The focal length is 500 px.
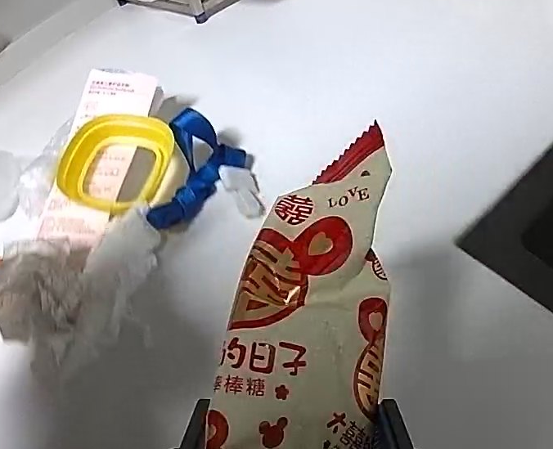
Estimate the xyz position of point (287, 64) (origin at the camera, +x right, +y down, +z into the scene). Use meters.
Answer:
(0.008, -0.132, 0.400)

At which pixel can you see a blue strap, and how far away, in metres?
(203, 170), 0.316 metres

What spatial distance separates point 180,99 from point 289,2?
17.3cm

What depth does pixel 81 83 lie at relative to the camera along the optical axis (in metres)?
0.493

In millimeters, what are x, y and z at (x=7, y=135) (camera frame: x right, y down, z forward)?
(-282, -103, 473)

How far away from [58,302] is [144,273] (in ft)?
0.172

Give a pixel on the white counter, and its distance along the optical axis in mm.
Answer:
(456, 137), 297 mm

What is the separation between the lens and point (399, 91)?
0.340 metres

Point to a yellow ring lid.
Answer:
(114,162)

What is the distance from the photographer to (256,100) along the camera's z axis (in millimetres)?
373

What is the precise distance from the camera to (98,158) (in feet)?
1.078

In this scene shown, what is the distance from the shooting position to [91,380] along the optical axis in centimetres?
24.7

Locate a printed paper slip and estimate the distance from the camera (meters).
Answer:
(109, 105), 0.342 meters

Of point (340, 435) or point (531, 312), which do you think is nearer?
point (340, 435)

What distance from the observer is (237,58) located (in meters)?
0.427

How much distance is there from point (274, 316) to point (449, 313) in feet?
0.459

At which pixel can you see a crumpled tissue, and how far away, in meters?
[47,301], 0.240 meters

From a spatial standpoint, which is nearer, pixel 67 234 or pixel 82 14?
pixel 67 234

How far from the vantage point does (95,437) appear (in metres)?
0.223

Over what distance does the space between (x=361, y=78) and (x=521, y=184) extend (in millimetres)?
151

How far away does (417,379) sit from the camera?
0.671ft

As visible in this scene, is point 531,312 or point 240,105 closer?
point 531,312

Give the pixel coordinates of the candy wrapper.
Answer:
(301, 366)
